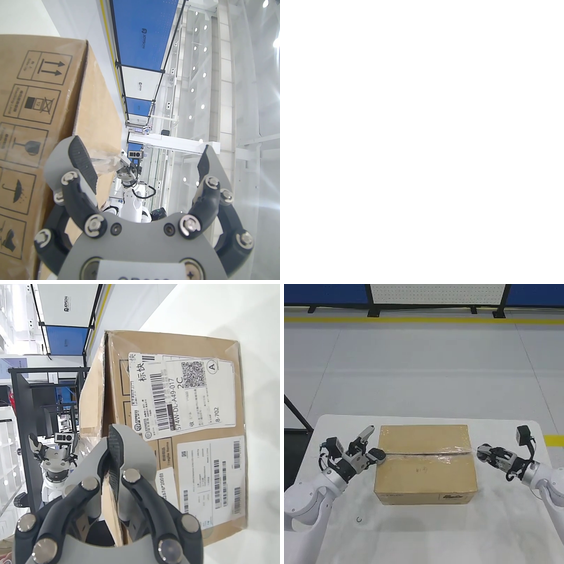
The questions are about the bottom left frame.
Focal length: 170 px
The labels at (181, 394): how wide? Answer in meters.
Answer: Something like 0.082m.
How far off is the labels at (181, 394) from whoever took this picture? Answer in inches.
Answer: Roughly 7.0in.
